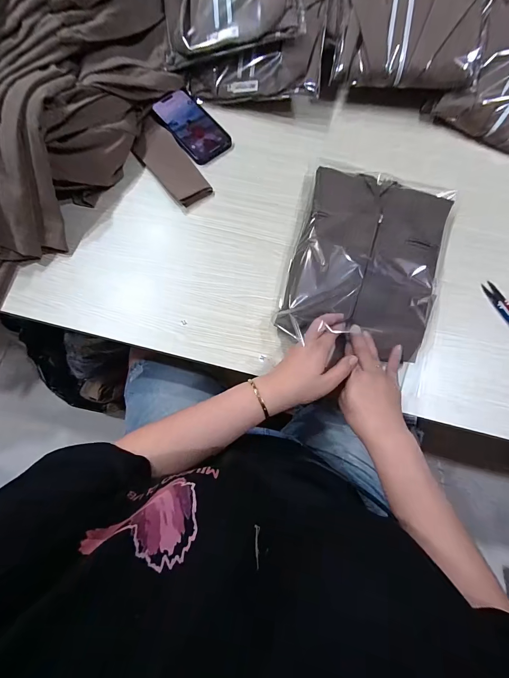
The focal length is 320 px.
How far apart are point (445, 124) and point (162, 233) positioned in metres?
0.572

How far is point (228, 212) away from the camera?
0.571m

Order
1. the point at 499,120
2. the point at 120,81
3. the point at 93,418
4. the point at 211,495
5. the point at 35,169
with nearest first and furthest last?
the point at 211,495, the point at 35,169, the point at 120,81, the point at 499,120, the point at 93,418

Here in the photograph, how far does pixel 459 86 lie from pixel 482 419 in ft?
1.870

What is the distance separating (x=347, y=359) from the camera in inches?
17.08

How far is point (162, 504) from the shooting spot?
8.82 inches

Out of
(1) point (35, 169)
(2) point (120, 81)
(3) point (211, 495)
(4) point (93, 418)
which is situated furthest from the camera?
(4) point (93, 418)

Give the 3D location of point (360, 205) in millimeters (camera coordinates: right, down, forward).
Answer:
(172, -215, 517)

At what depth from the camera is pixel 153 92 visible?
58.3 cm

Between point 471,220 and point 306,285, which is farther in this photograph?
point 471,220

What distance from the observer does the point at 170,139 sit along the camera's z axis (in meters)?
0.586

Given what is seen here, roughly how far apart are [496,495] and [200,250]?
4.387ft

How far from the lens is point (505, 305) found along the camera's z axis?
51.4cm

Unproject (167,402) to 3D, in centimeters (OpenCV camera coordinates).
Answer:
(-15.2, 11.2, 56.0)

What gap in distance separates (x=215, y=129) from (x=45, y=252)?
0.372 m

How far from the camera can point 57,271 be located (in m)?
0.533

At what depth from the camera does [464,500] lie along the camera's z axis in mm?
1155

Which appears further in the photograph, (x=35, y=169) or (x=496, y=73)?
(x=496, y=73)

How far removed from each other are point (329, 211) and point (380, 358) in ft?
0.822

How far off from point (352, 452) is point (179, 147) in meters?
0.612

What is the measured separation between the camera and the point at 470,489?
1159 mm

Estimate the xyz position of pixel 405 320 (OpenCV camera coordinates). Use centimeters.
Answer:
(22.1, -2.7, 46.8)

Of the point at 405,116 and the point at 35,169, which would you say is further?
the point at 405,116
